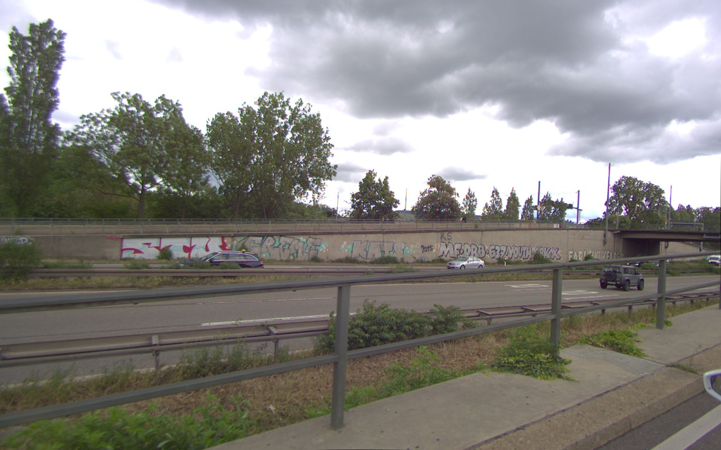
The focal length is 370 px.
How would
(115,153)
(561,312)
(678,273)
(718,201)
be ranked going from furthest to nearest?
(718,201)
(678,273)
(115,153)
(561,312)

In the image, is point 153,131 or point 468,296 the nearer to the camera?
point 468,296

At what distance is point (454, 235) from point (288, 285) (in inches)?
1274

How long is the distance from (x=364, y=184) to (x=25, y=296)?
136ft

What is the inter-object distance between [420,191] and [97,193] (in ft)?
141

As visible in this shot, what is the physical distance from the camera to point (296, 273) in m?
20.2

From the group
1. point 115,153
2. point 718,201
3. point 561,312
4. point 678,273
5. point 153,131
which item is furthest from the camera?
point 718,201

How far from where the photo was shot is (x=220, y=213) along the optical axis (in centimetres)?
4960

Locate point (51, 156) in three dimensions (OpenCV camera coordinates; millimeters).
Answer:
(-31055, -6808, 36787)

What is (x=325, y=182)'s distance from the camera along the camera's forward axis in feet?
167

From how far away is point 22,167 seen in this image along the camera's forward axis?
112 ft

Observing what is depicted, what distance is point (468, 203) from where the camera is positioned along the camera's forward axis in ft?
212

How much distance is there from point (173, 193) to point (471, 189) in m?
53.4

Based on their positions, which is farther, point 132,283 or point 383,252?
point 383,252

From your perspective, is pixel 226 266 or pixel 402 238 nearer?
pixel 226 266

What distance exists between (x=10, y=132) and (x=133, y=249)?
19.3m

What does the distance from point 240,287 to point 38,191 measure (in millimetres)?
33174

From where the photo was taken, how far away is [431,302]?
610 inches

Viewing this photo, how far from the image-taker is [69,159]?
33.7 metres

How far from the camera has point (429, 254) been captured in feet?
146

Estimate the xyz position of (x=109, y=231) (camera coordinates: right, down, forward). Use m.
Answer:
(-22.42, 0.29, 32.65)

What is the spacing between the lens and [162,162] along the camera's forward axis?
37.7 metres

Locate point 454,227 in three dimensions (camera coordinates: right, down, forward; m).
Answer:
(11.57, -0.05, 46.61)
